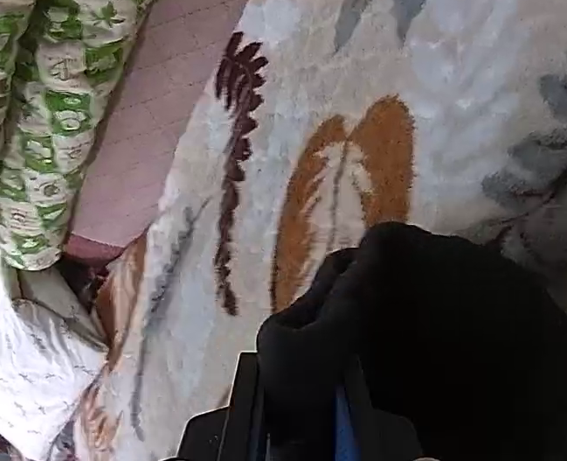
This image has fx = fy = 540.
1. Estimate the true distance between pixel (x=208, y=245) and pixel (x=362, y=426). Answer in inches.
13.1
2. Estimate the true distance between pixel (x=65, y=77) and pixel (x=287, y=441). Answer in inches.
13.6
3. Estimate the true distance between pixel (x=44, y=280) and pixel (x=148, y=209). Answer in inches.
7.7
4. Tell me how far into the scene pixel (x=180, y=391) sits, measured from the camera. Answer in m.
0.422
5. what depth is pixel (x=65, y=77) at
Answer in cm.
37.3
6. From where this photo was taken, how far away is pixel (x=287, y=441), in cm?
11.8
